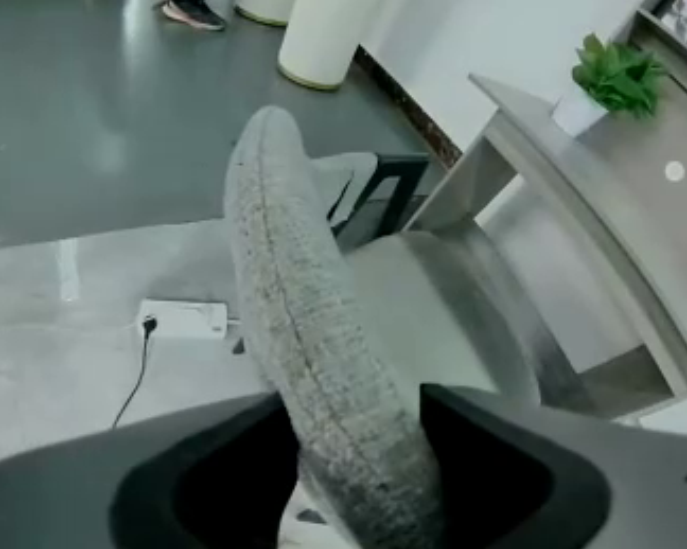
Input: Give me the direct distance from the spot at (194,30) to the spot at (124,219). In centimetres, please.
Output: 109.6 cm
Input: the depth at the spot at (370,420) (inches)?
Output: 3.2 in
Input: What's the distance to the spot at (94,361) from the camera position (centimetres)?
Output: 64.6 cm
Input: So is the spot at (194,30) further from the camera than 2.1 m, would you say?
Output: No
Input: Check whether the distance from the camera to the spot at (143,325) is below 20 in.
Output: No
